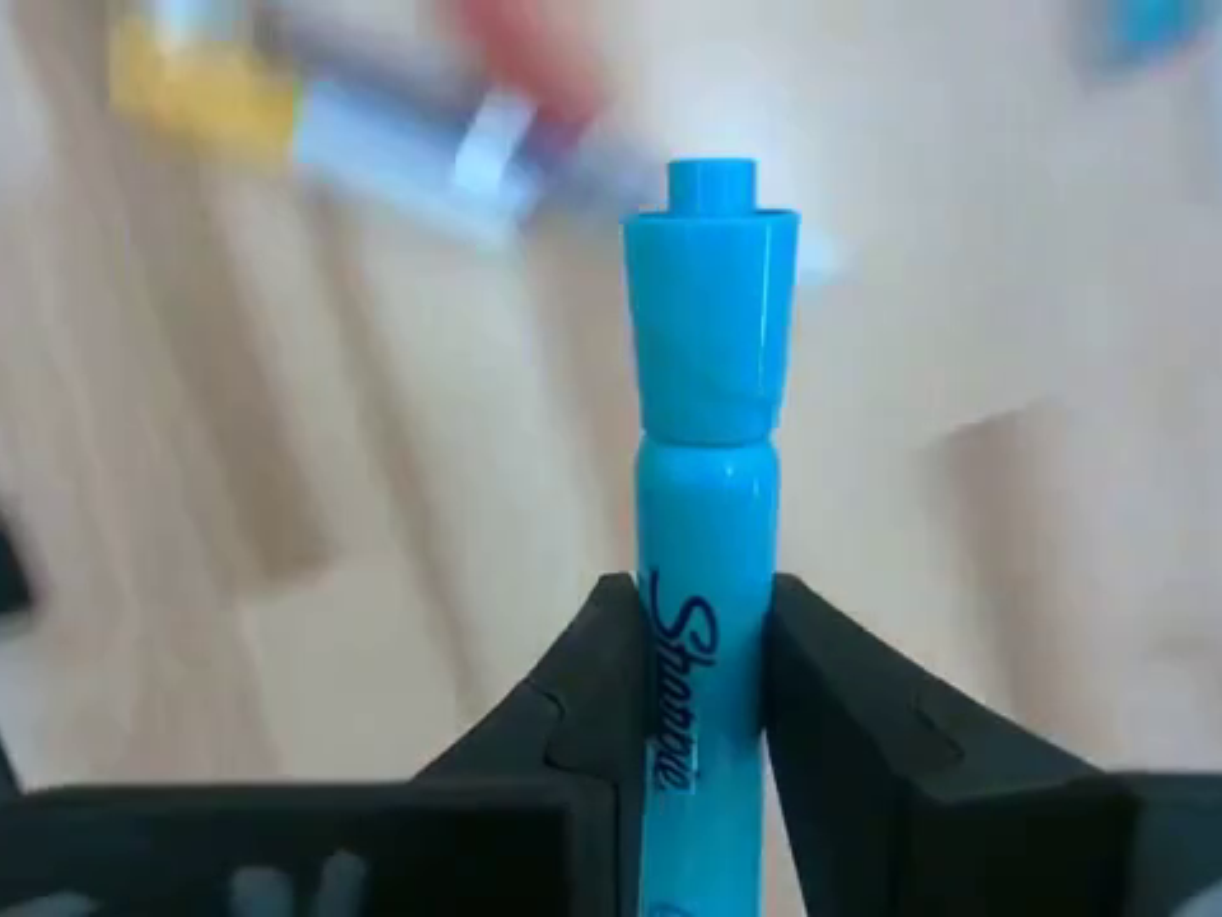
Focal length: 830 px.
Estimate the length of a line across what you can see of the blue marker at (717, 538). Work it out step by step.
True size ~ 1.4 cm
Edge pixels: (640, 538), (775, 538)
Size in the image = 775 - 640 = 135 px
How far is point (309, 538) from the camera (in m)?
0.19
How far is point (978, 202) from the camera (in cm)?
21.2
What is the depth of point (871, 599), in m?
0.21
